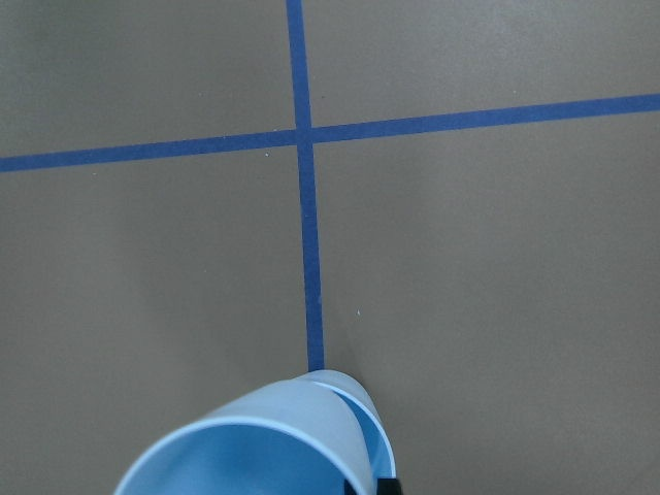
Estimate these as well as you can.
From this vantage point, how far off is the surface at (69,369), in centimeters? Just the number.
30.9
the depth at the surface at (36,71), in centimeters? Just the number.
32.4
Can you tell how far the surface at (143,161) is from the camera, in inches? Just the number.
12.3
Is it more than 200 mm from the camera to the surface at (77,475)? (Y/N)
Y.
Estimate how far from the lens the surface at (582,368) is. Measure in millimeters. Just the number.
273
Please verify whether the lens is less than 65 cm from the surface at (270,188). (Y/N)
Y.
